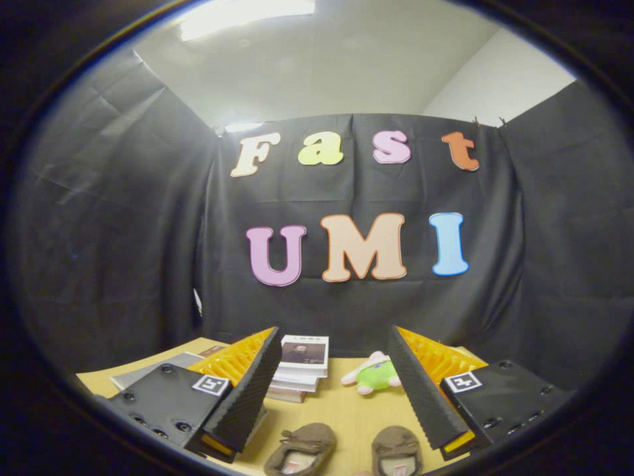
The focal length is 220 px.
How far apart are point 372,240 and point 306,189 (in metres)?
0.44

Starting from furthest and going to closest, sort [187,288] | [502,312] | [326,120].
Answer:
[326,120]
[187,288]
[502,312]

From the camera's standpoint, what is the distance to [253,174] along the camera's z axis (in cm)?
115.9

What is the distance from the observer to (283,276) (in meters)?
1.01

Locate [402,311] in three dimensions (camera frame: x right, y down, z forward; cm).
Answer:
(37.1, 37.2, 84.9)

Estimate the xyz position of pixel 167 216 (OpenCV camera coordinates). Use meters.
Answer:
(-0.730, -0.126, 0.866)

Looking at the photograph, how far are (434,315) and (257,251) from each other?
91.0cm

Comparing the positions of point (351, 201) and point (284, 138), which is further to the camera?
point (284, 138)

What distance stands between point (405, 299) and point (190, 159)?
1.40 m

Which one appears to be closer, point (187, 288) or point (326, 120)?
point (187, 288)

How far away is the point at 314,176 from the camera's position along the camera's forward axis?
42.22 inches

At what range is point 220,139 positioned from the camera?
4.103ft

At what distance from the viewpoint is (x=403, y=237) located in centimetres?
91.2

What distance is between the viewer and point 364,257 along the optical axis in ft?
3.07

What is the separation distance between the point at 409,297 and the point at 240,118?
1935 millimetres

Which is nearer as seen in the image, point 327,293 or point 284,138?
point 327,293

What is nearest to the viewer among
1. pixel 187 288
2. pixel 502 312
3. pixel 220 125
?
pixel 502 312

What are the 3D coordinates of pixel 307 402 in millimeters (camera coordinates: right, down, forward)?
(-42, 495, 409)

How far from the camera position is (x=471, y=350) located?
68.1 centimetres

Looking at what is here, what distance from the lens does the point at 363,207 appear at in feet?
3.23

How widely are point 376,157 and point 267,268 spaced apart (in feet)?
2.76

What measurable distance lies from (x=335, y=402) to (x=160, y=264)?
933 millimetres

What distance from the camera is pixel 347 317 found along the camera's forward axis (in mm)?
906
